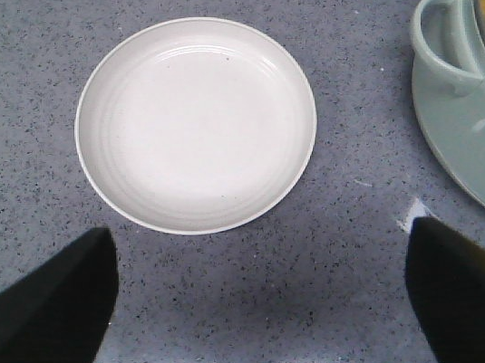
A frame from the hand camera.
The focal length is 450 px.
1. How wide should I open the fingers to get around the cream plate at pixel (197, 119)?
19.2 centimeters
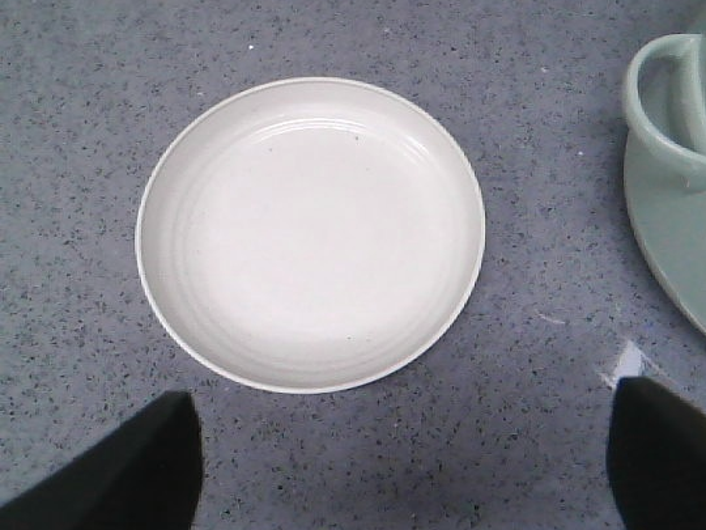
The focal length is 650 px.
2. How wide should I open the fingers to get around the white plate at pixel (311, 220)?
19.2 centimeters
